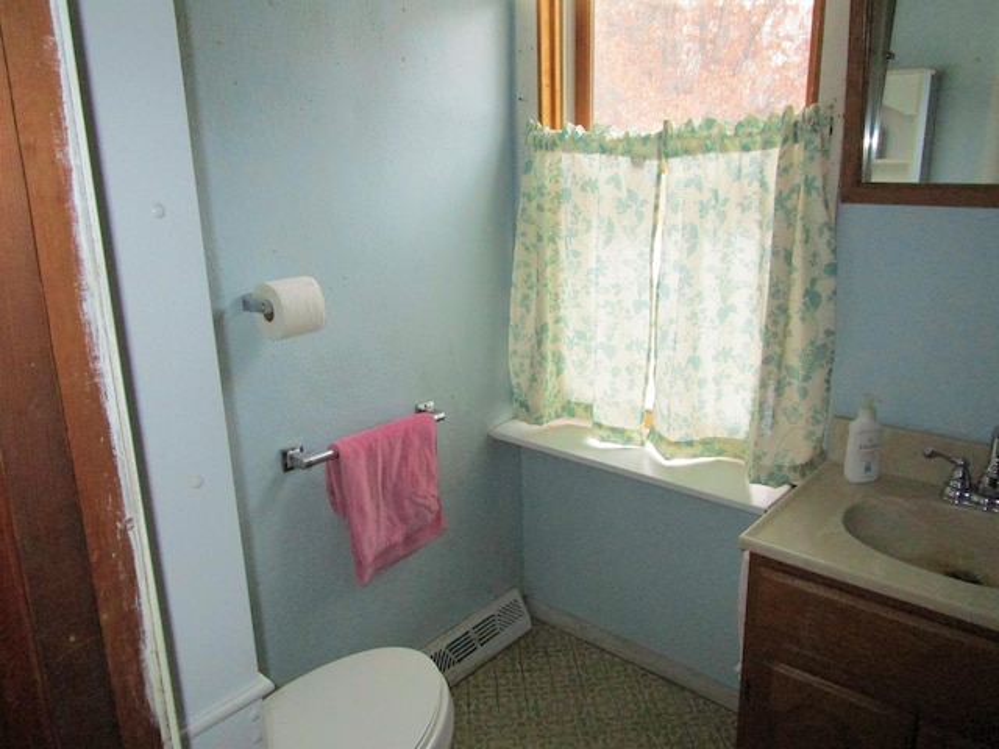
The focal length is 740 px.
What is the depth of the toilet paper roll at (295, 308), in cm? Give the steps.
Opposite edges: (258, 317), (326, 305)
Actual span ≈ 13.7 cm
Apparent span = √((326 − 258)² + (317 − 305)²) = 69 px
Depth = focal length × actual span / apparent span = 740 × 13.7 / 69 = 146.9 cm
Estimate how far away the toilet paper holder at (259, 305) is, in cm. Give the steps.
Opposite edges: (241, 299), (274, 313)
Actual span ≈ 7.3 cm
Apparent span = √((274 − 241)² + (313 − 299)²) = 36 px
Depth = focal length × actual span / apparent span = 740 × 7.3 / 36 = 150.1 cm
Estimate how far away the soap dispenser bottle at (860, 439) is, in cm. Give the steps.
Opposite edges: (868, 396), (862, 483)
Actual span ≈ 19.2 cm
Apparent span = √((868 − 862)² + (483 − 396)²) = 87 px
Depth = focal length × actual span / apparent span = 740 × 19.2 / 87 = 163.3 cm
